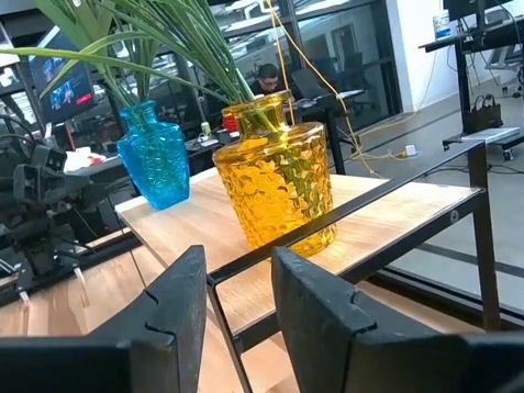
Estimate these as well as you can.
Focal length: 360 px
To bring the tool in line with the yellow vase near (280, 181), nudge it right.
